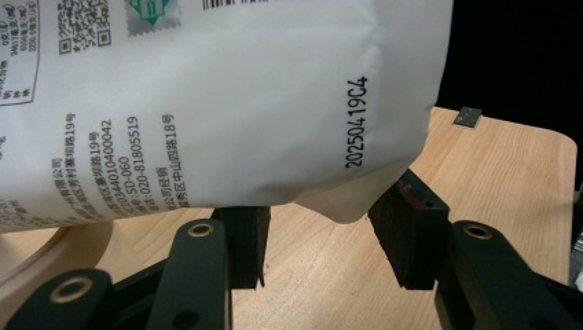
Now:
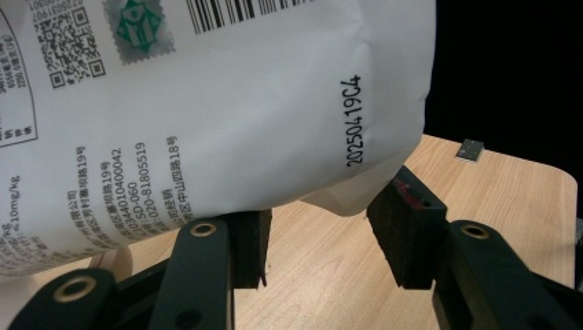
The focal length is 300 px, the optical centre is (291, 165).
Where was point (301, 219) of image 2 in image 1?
hidden
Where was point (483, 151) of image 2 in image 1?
[481, 118]
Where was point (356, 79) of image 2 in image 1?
moved
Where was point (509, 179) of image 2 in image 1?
[507, 144]
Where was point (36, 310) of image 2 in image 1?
on the gripper
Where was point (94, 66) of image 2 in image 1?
moved
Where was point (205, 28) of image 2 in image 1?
moved
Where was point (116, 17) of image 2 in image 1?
out of view
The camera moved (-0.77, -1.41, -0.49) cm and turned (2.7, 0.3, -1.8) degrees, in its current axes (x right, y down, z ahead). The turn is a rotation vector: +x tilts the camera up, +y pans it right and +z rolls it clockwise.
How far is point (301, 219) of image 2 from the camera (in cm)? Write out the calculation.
Same point in image 1: hidden, so can't triangulate
Estimated depth ~ 25.8 cm
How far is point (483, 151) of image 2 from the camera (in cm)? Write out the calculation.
Same point in image 1: (481, 118)
Lens distortion: small
Without the rotation = (481, 118) rotated by (-2.7, -0.3, 1.8) degrees = (479, 138)
Disparity in y = 138 - 151 = -13 px
Pixels from centre = 138 - 165 = -27 px
Depth = (focal length * move down - pixels from centre * move ahead) / disparity = (300 * (-1.41) - (-27) * (-0.49)) / (-13) = (-423 - 13.23) / (-13) = -436.23 / (-13) = 33.6 cm
